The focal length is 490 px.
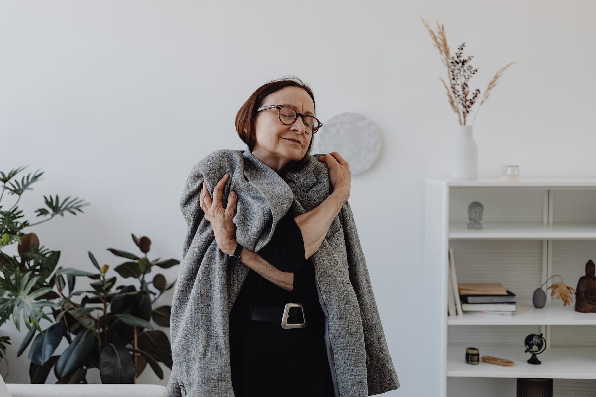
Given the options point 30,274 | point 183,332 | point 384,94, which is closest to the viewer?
point 183,332

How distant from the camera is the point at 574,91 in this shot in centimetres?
244

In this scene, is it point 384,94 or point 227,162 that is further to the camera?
point 384,94

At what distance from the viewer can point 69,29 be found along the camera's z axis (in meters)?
2.56

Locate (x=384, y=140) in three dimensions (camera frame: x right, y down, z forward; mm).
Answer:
(447, -301, 2518)

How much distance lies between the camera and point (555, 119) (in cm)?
246

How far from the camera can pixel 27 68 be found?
257 cm

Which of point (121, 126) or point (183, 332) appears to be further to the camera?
point (121, 126)

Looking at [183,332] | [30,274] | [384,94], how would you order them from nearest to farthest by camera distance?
[183,332] < [30,274] < [384,94]

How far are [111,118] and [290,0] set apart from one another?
3.67ft

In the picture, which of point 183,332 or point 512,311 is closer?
point 183,332

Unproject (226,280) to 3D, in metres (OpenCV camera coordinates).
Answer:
(-0.19, 0.21, 1.27)

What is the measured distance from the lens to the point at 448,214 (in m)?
2.12

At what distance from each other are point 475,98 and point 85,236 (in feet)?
6.93

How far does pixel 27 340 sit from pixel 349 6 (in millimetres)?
2240

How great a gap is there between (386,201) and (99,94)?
1.61 meters

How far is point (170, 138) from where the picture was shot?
2.57m

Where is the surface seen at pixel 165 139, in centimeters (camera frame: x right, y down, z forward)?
(-70, -31, 257)

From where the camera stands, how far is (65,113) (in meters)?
2.59

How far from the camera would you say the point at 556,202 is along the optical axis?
2.48 meters

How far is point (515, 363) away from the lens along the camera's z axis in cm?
224

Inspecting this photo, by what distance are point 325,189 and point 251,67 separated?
137 cm

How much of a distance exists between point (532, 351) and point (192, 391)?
167cm
